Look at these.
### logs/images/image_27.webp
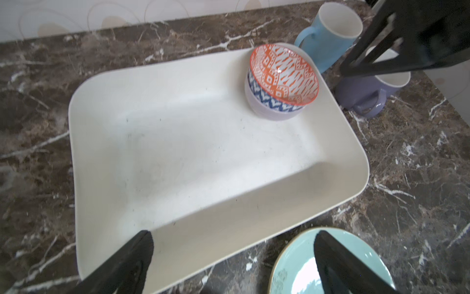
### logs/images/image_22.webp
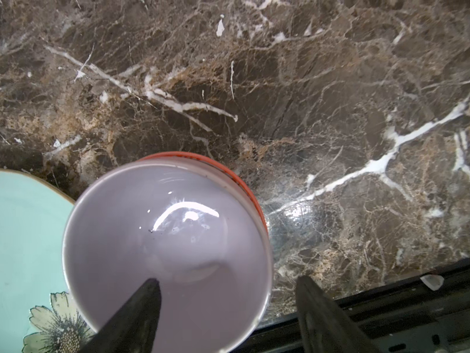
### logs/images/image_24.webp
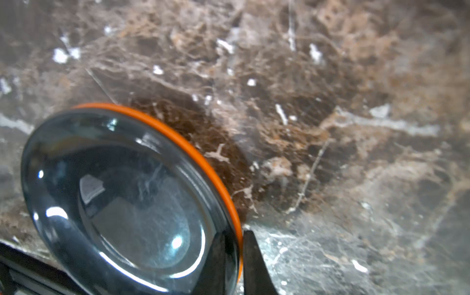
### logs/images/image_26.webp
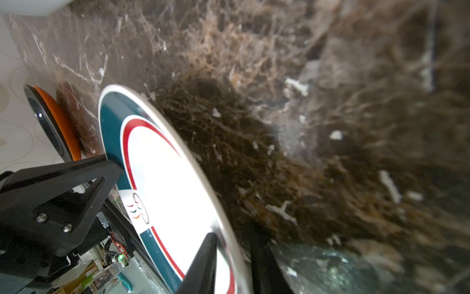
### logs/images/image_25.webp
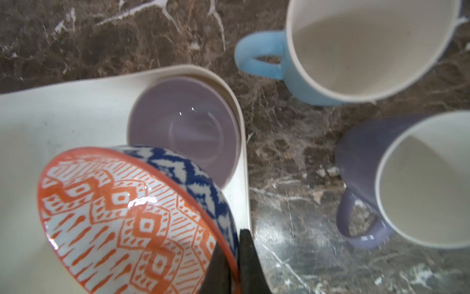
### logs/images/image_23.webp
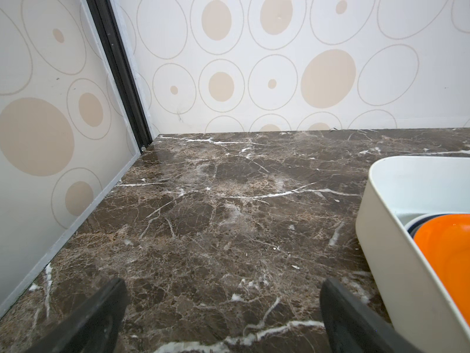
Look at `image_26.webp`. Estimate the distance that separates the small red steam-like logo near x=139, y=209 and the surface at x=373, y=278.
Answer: roughly 19.3 cm
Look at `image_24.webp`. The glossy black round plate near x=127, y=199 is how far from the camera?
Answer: 11.1 cm, roughly.
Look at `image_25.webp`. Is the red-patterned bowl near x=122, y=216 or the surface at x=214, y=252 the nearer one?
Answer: The surface at x=214, y=252 is closer.
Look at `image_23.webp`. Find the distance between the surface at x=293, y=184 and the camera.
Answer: The depth is 31.6 cm.
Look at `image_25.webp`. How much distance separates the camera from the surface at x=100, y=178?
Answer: I'd estimate 10.8 cm.
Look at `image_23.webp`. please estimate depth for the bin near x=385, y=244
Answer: About 16.3 cm from the camera.
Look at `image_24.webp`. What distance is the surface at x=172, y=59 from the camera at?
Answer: Roughly 8.6 cm from the viewpoint.
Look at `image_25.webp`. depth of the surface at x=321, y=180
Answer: About 20.4 cm from the camera.
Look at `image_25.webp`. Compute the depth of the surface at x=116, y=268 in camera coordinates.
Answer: Estimated at 11.6 cm.
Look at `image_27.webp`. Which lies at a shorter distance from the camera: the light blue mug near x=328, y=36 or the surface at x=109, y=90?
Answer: The surface at x=109, y=90, it seems.
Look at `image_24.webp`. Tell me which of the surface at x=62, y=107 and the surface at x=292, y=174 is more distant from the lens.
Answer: The more distant is the surface at x=62, y=107.
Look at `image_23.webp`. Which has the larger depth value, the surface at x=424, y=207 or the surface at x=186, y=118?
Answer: Looks like the surface at x=186, y=118.
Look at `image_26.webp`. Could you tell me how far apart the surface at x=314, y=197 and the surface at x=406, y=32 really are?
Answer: The distance is about 5.3 cm.
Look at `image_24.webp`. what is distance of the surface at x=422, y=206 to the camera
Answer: It's roughly 8.0 cm from the lens.
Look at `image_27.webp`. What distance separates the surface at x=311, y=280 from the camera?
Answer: I'd estimate 24.6 cm.
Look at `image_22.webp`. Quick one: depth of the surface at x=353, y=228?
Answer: Close to 18.4 cm.
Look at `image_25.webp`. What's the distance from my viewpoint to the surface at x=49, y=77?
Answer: Close to 24.9 cm.
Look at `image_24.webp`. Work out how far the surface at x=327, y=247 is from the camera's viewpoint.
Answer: 9.9 cm from the camera.
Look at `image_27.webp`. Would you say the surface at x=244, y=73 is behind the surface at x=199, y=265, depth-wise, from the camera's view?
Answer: Yes
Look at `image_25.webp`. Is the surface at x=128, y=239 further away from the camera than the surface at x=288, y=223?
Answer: No
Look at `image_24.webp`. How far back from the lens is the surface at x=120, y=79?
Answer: Roughly 9.6 cm from the viewpoint.
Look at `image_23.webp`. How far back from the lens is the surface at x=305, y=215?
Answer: That's 26.7 cm.
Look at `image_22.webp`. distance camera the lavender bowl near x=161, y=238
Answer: About 14.8 cm from the camera.
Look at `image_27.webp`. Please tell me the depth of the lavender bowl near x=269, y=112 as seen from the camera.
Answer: Approximately 26.0 cm.
